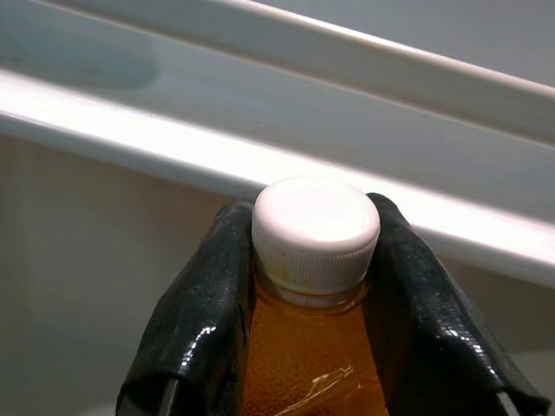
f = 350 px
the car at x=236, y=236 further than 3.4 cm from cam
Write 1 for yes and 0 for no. I can't spot any car.
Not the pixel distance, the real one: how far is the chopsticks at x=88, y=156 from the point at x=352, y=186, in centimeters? I'd need a view that shows the chopsticks, and this one doesn't.
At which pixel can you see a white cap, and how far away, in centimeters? x=314, y=229, 6.9 cm
